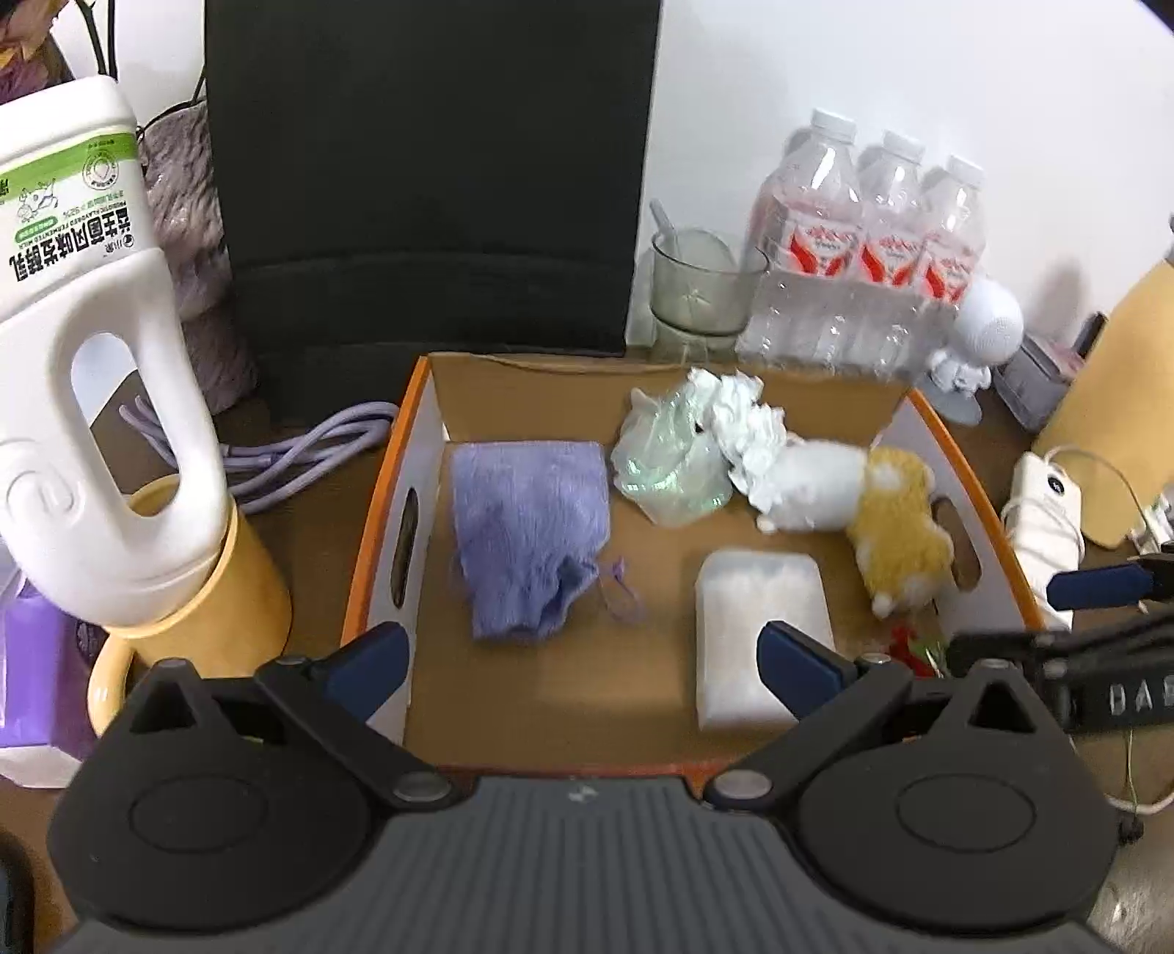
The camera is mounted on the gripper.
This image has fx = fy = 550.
Query: What is the distance between the camera and the purple cloth at (532, 518)? I need it in centimetres.
Result: Maybe 30 centimeters.
Query: Looking at the picture, what's the actual width of the purple cloth at (532, 518)? I need it in centimetres.
Result: Roughly 8 centimeters.
